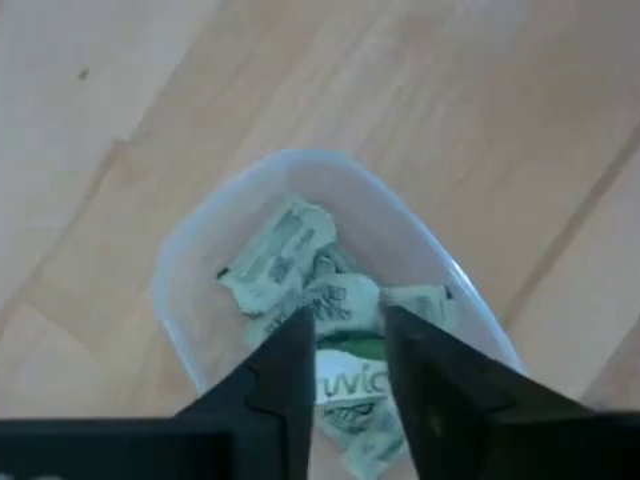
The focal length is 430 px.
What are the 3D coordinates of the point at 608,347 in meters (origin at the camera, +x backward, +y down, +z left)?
(-0.183, 0.045, -0.121)

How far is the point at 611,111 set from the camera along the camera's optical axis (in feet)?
0.601

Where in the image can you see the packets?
(316,300)

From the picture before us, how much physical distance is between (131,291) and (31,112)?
0.095 metres

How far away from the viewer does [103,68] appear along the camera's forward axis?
193 millimetres

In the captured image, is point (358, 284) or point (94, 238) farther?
point (94, 238)

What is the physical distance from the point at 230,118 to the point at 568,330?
0.171 m

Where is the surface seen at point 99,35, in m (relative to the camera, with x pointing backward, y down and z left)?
(-0.193, -0.093, 0.101)

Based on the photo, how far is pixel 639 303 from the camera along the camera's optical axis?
0.182 meters

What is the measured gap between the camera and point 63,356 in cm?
19.3

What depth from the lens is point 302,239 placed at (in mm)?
172

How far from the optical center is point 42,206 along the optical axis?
7.61 inches

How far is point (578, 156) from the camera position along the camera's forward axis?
0.184 m

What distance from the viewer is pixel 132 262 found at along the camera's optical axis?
0.191 meters

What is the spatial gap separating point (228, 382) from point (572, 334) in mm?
168

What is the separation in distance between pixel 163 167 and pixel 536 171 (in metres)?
0.162

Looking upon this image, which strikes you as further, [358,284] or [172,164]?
[172,164]
